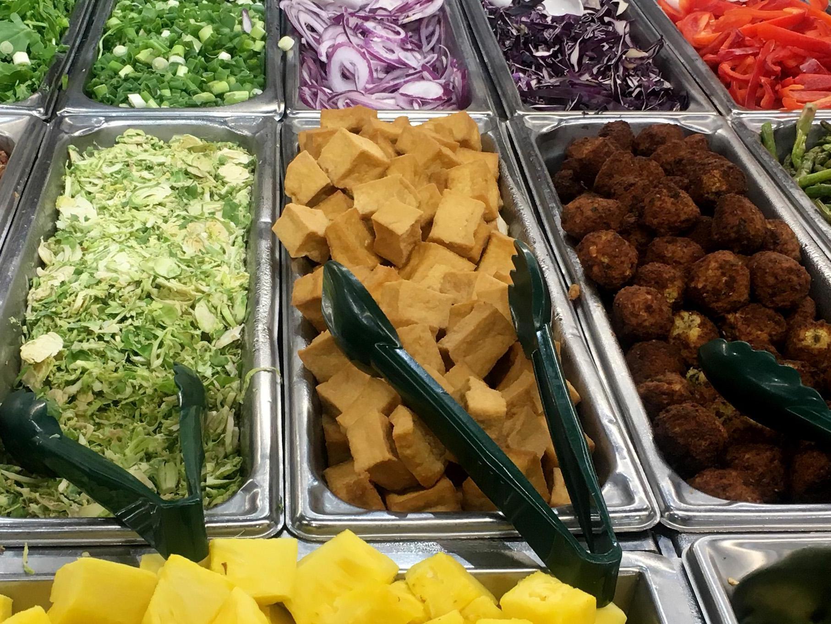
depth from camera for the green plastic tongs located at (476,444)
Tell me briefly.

That's 47.0 centimetres.

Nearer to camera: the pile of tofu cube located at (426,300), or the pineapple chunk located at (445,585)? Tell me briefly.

The nearer one is the pineapple chunk.

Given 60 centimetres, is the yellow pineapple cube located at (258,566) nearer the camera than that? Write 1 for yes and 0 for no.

1

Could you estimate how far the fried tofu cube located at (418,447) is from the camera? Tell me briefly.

Somewhere near 51.4 centimetres.

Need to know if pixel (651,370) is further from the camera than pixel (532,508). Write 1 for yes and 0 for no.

1

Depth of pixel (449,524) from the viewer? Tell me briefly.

Maybe 50.8 centimetres.

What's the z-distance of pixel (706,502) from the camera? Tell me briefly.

That's 52.5 centimetres.

